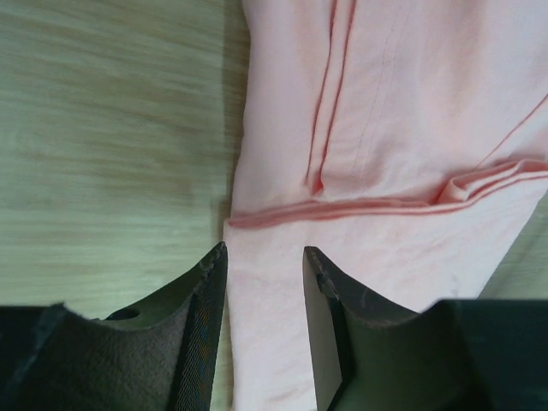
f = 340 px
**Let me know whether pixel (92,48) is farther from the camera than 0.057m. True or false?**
True.

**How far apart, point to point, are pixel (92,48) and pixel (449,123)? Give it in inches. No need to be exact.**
Approx. 7in.

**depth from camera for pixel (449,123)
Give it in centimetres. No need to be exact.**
Approx. 18cm.

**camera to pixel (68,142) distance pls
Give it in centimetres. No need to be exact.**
Approx. 13cm.

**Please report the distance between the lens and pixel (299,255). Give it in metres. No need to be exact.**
Approx. 0.19m.

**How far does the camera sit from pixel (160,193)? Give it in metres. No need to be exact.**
Approx. 0.15m.

